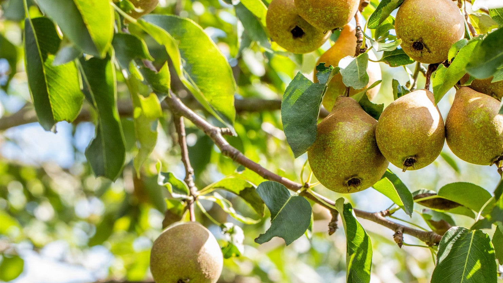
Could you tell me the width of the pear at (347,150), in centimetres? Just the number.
7.0
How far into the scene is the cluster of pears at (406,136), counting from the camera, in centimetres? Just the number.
56.0
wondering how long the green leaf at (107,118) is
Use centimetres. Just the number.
8.7
